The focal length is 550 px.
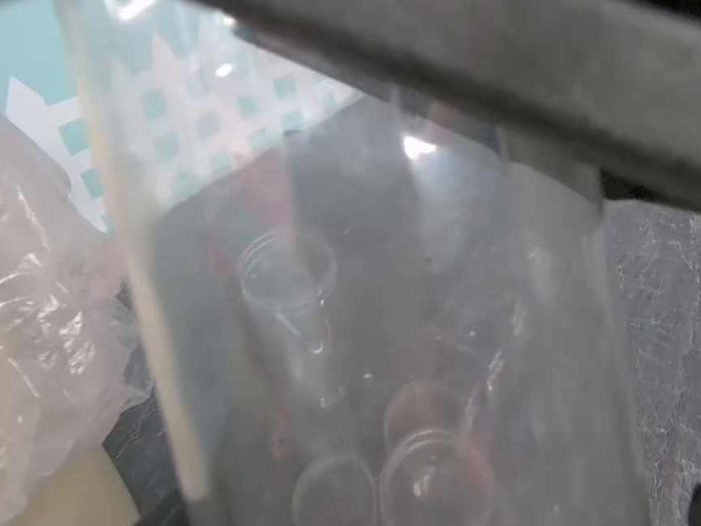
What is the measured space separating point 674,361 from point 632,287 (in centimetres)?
7.8

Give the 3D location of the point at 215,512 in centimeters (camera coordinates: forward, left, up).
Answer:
(9.8, 2.0, -3.7)

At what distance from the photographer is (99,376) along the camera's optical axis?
17.2 cm

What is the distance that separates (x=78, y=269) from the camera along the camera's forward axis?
7.03 inches

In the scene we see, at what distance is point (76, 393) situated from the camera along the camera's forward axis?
16.8cm

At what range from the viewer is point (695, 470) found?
13.47 inches

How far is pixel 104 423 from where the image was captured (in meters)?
0.17

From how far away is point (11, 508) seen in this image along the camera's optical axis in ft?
0.53

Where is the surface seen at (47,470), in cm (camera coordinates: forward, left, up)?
(16.6, 7.6, -4.9)

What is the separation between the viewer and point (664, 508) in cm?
33.1

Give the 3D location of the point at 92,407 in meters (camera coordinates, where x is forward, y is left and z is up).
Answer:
(0.171, 0.068, -0.036)

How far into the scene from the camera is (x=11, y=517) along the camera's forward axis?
16.3 centimetres

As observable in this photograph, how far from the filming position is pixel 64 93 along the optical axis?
569 millimetres
